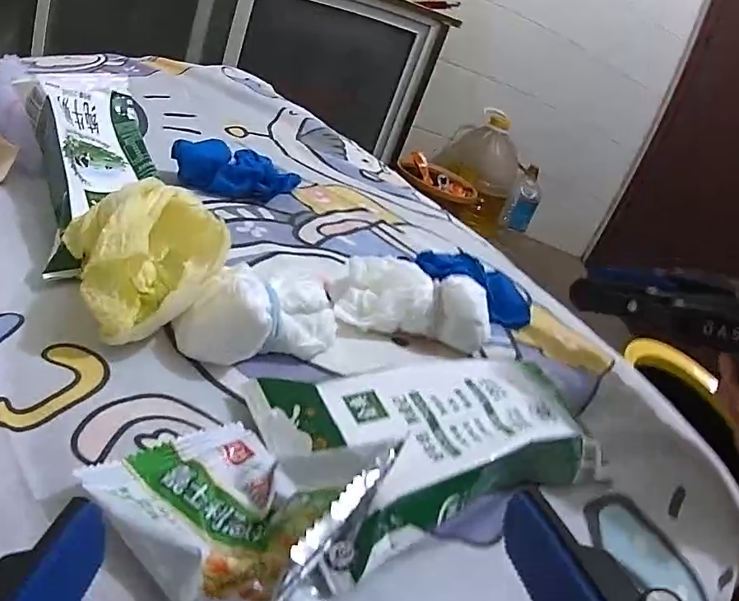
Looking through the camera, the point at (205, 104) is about 49 centimetres away.
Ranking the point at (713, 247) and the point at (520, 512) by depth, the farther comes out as the point at (713, 247).
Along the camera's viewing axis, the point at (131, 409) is 17 centimetres out.
